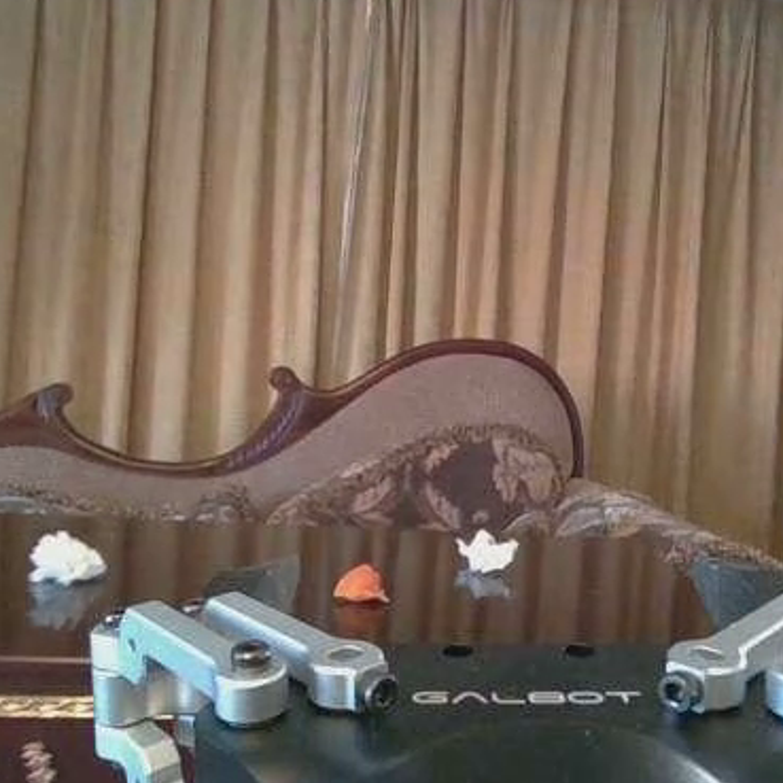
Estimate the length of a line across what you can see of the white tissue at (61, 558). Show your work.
Actual span ≈ 5.9 cm
Endpoints: (30, 558), (102, 558)
Span in pixels = 102 − 30 = 72 px
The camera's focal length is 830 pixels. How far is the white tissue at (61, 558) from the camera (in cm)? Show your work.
Distance = focal length × actual span / span in pixels = 830 × 5.9 / 72 = 68.0 cm
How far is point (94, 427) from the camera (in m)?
2.56
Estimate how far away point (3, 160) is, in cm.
252.4
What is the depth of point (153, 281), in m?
2.60
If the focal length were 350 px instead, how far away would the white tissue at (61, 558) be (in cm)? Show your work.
Distance = focal length × actual span / span in pixels = 350 × 5.9 / 72 = 28.7 cm
